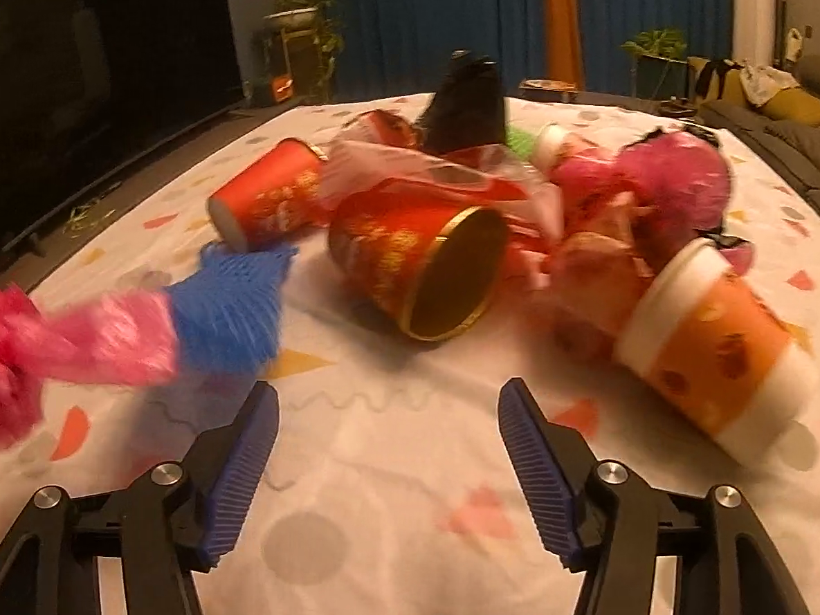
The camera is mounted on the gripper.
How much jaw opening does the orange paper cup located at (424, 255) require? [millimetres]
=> around 65 millimetres
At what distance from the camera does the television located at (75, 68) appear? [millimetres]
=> around 1030 millimetres
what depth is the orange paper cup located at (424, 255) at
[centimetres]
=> around 18.8 centimetres
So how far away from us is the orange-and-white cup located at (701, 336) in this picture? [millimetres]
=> around 128 millimetres
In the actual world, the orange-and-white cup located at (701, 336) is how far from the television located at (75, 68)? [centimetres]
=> around 166.3 centimetres
